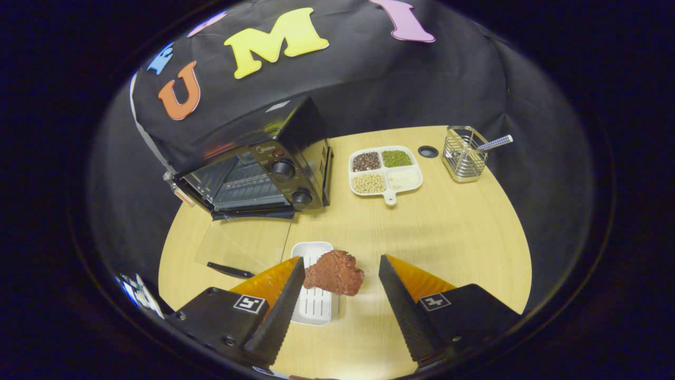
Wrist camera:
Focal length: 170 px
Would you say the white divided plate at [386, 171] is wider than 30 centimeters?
No.
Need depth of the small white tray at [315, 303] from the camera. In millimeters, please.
202 millimeters.
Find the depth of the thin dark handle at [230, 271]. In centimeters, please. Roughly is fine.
24 centimeters.
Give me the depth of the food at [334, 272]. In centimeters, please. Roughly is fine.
18 centimeters.
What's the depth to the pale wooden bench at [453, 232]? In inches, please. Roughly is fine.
10 inches.
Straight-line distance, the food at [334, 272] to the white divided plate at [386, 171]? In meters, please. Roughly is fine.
0.26 meters.
